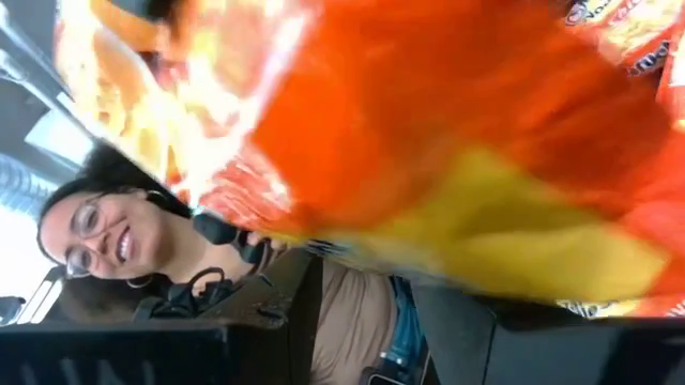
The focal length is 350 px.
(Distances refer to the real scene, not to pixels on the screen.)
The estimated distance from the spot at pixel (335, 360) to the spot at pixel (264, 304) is 60.7 centimetres.
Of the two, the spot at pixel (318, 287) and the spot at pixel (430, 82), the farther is the spot at pixel (318, 287).
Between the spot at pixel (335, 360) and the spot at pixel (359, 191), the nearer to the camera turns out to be the spot at pixel (359, 191).
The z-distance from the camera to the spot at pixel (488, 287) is 6.6 centimetres.
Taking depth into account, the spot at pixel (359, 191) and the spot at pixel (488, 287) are 3.1 centimetres apart.
